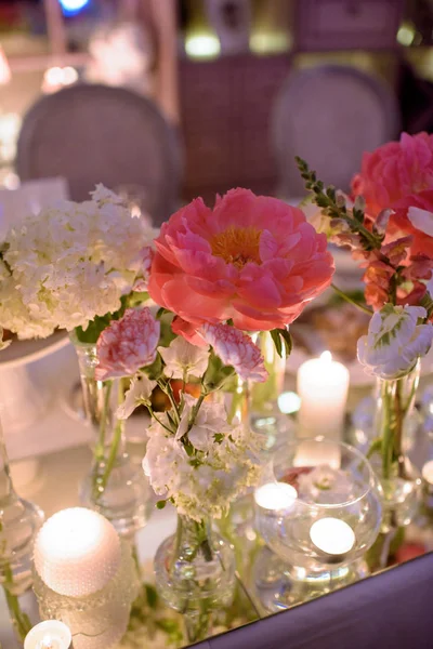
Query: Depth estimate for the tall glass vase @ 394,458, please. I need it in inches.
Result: Looks like 33.4 in.
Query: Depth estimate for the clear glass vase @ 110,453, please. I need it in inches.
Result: Looks like 32.3 in.
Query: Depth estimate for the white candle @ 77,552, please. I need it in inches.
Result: Looks like 28.8 in.
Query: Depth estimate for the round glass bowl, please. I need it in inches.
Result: Looks like 29.8 in.
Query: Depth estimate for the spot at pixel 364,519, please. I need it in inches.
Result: Looks like 30.2 in.
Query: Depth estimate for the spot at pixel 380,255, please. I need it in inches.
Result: Looks like 29.2 in.
